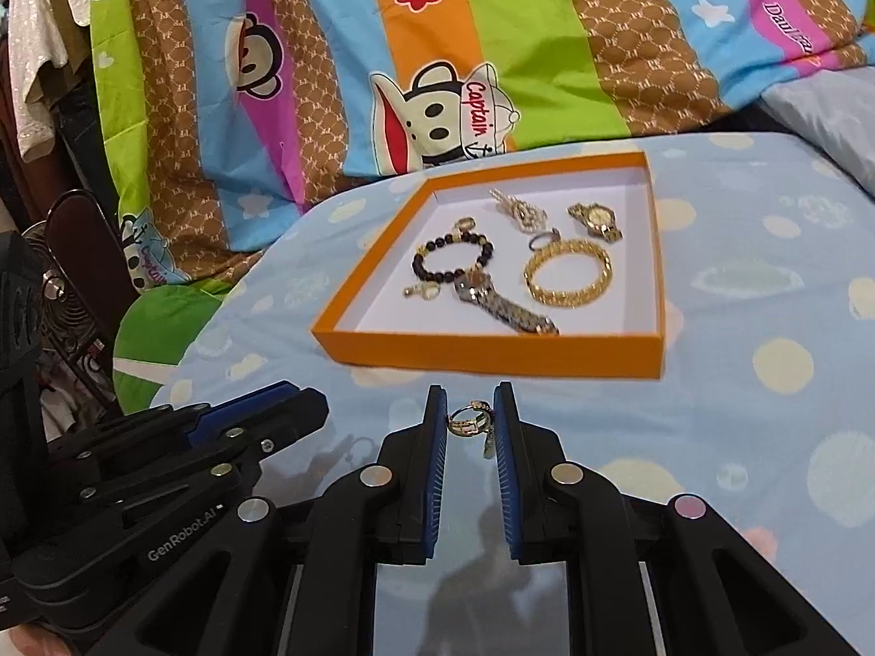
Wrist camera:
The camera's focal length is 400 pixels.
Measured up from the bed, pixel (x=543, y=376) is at 0 centimetres.
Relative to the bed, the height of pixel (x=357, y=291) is 2 centimetres.
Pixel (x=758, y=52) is 7 centimetres above the bed.
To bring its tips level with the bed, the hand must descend 6 centimetres.
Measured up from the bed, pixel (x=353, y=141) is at 5 centimetres.
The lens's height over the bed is 16 centimetres.
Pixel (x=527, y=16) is 15 centimetres above the bed.
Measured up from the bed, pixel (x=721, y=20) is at 11 centimetres.
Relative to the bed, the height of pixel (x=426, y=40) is 15 centimetres.
